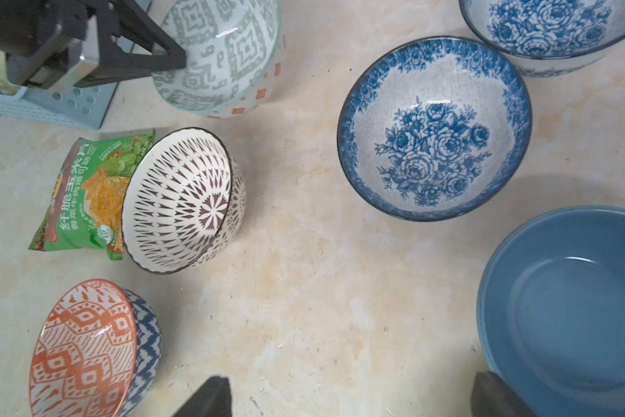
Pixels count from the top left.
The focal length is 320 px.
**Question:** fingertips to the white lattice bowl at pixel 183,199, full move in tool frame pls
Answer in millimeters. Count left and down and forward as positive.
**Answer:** (+145, +38, +181)

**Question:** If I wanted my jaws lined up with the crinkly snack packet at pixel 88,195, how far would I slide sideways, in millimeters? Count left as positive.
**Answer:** +253

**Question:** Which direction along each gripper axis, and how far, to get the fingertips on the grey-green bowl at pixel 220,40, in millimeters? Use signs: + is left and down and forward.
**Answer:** (+118, -77, +252)

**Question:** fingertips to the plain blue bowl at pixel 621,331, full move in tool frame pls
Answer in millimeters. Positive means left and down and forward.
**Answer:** (-156, +57, +68)

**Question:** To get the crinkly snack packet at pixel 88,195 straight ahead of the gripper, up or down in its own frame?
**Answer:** down

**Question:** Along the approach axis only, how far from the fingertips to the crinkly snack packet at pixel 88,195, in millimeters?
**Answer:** 209

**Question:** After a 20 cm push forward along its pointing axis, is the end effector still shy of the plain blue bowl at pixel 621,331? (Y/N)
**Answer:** N

